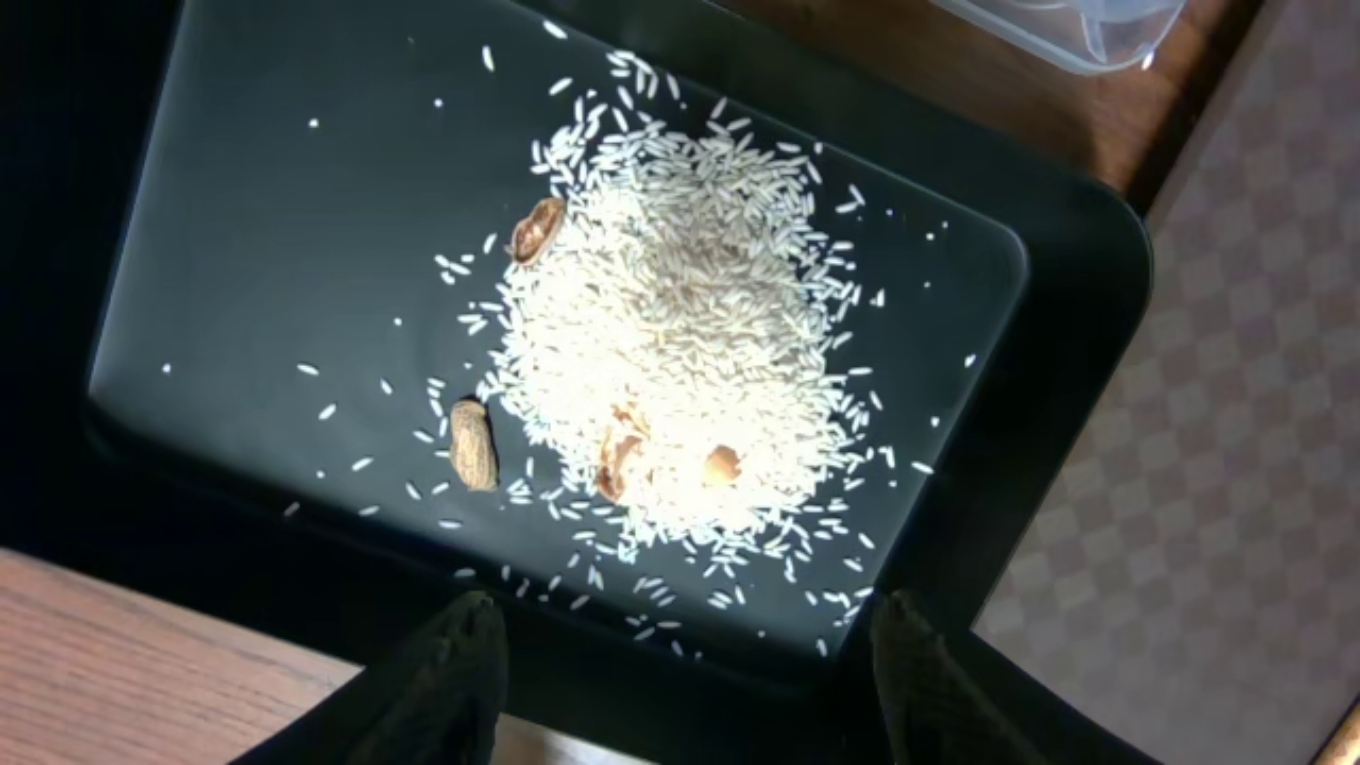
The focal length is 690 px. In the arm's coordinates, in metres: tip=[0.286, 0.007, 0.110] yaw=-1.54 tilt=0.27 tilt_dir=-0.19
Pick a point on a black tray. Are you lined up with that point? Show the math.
Black tray: pixel (332, 596)
Going straight down, the gripper lands at: (660, 426)
Gap right in the picture ≈ -0.094 m
Gap up in the picture ≈ -0.046 m
Picture right, in the arm's axes = (cos(yaw), sin(yaw)) = (cos(-1.54), sin(-1.54)) = (0.031, -1.000)
Picture up, in the arm's axes = (-sin(yaw), cos(yaw)) = (1.000, 0.031)
Move = gap right · picture right + gap up · picture up = -0.094 · (0.031, -1.000) + (-0.046) · (1.000, 0.031) = (-0.049, 0.093) m
Target = tip + move = (0.286, 0.007) + (-0.049, 0.093) = (0.237, 0.100) m
Length of the move = √((-0.049)² + 0.093²) = 0.105 m
Lined up (within 0.02 m)? 0.105 ≥ 0.02, so no
